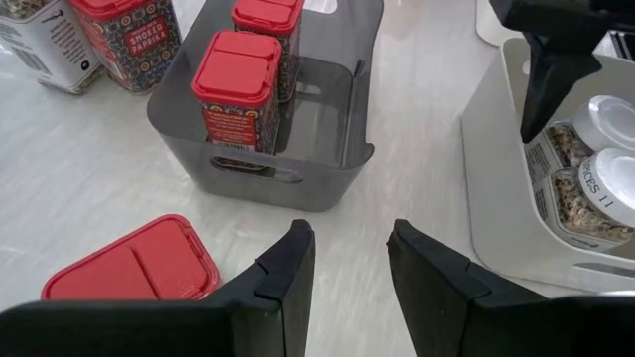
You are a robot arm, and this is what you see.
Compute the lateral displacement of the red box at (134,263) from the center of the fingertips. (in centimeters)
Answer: 9.9 cm to the left
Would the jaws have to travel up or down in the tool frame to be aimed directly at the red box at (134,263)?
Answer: down
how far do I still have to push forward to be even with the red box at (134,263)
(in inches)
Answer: ~1.3 in
